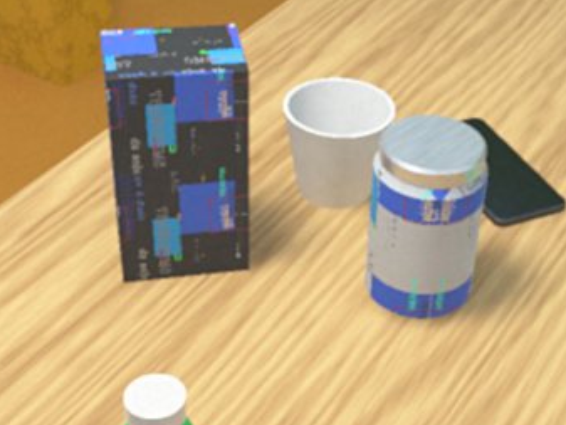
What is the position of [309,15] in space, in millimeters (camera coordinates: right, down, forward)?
(28, -200, 1186)

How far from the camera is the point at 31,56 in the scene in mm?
2311

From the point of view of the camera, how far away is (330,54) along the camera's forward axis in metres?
1.12

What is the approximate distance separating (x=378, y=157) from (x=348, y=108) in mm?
167

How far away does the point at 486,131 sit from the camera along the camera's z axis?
1.00 metres

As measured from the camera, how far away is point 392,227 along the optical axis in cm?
77.7

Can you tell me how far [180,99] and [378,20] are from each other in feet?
1.53

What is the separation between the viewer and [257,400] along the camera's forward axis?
756 millimetres

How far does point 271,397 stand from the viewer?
2.489 ft

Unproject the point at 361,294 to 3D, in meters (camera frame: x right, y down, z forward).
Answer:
(0.057, 0.060, 0.841)

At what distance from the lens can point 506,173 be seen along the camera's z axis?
0.95 m

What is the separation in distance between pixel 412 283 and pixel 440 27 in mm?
453

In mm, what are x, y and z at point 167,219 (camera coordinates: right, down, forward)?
(-80, 5, 820)

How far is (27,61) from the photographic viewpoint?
2.32 metres

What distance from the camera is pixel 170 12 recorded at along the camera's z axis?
2.57m
